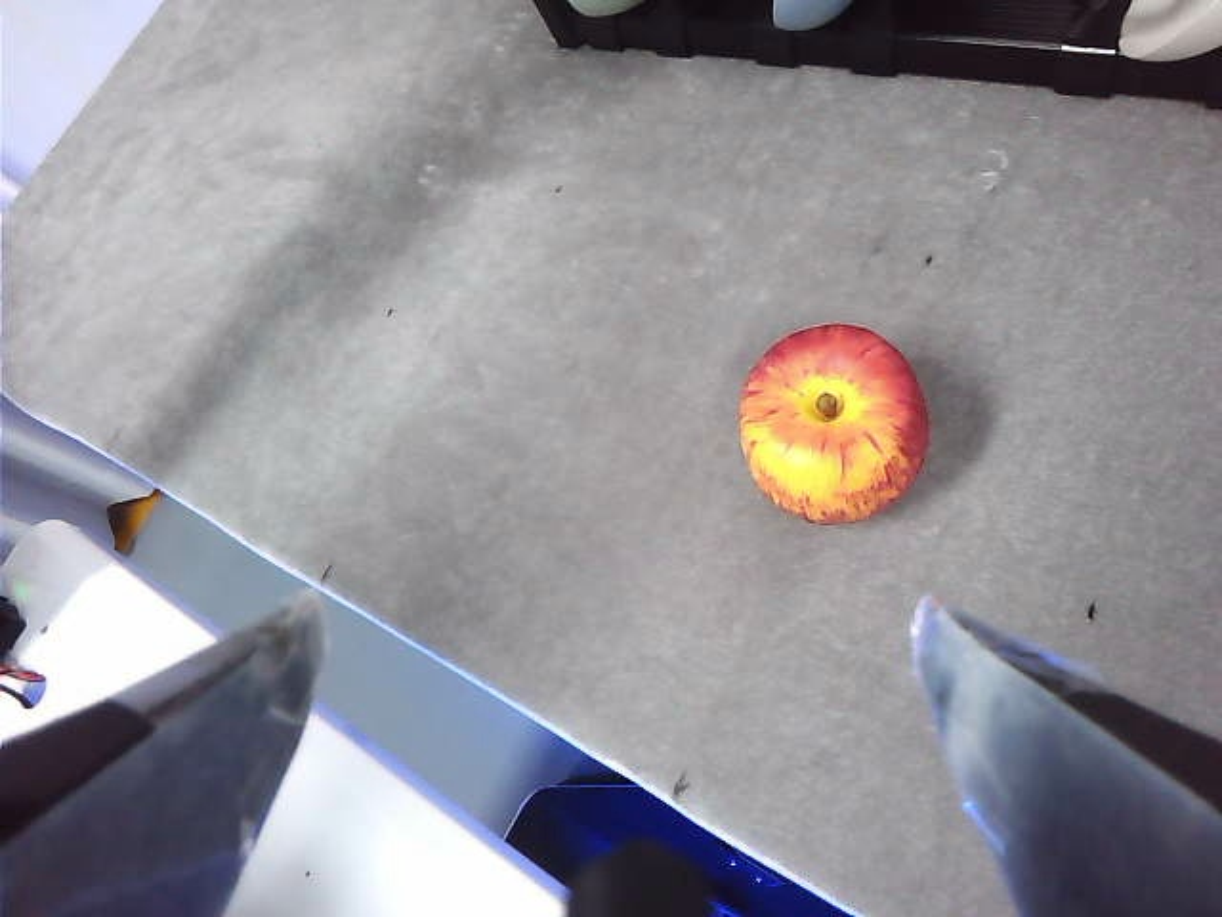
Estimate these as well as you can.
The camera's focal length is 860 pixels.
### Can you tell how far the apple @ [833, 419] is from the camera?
The depth is 12.0 in.

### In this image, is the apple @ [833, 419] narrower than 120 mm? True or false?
True

